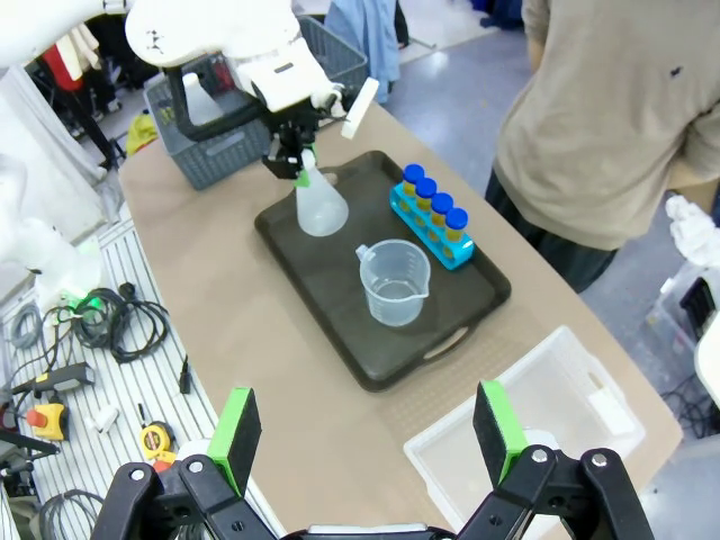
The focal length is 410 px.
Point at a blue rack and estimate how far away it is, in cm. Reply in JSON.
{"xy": [453, 253], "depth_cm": 62.4}
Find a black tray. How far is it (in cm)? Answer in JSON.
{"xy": [380, 353], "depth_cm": 61.7}
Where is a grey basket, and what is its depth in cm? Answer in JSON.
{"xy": [206, 162], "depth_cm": 75.2}
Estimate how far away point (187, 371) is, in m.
0.757
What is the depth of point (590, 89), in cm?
49.3
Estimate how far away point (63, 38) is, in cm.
118.3
